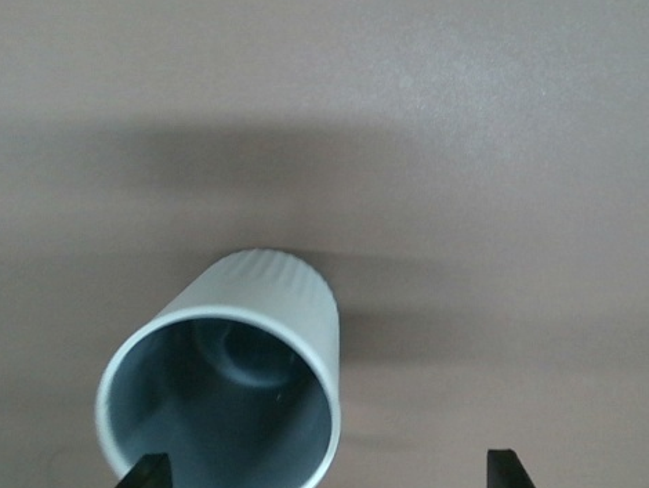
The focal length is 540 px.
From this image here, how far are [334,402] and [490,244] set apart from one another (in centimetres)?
12.2

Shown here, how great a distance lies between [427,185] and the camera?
0.832 feet

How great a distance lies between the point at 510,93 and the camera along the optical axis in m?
0.242

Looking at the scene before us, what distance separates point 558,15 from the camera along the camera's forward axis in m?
0.233

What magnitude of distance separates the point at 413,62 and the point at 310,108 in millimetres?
51

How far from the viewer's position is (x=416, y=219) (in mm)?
257

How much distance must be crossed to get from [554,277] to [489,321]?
1.54 inches

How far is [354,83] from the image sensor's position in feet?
0.807

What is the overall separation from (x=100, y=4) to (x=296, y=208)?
124 millimetres

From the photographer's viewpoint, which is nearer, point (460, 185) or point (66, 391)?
point (460, 185)

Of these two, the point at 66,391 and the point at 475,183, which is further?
the point at 66,391

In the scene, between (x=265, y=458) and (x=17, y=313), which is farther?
(x=17, y=313)

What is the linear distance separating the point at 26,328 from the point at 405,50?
234mm

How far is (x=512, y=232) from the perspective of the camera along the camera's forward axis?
0.255 metres

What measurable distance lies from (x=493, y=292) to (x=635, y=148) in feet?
0.312

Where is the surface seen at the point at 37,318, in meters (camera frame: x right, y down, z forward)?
(-0.146, 0.038, 0.282)

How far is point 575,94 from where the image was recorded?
240 millimetres

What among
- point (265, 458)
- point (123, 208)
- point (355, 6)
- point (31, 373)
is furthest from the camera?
point (31, 373)

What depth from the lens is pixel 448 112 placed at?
0.806 feet

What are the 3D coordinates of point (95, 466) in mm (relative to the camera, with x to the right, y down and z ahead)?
(-126, 124, 300)

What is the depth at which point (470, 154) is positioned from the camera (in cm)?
24.9

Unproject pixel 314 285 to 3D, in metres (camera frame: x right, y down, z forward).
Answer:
(-0.004, 0.019, 0.246)

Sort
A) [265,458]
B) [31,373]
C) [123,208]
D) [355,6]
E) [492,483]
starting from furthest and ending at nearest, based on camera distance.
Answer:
[31,373], [123,208], [355,6], [265,458], [492,483]
